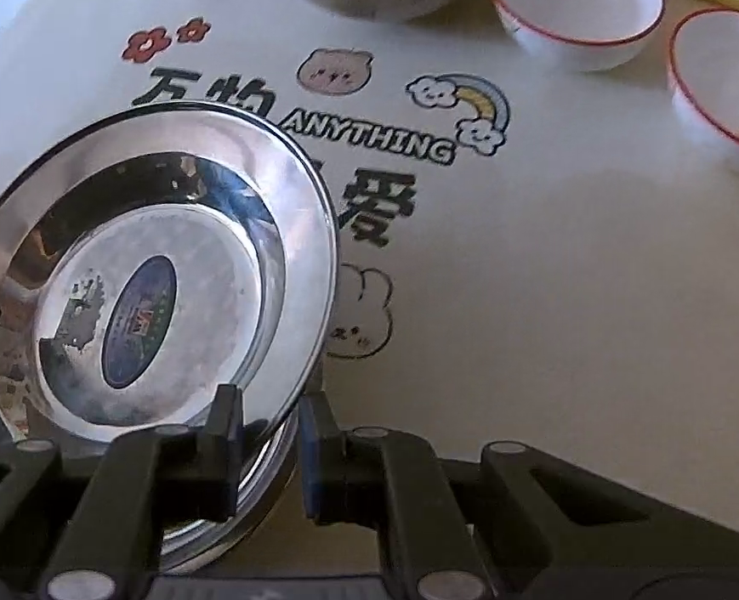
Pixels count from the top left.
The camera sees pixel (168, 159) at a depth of 8 inches.
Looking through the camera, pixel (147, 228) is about 8 inches away.
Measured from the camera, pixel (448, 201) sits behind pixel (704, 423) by 2 inches.
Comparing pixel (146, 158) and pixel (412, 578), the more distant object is pixel (146, 158).
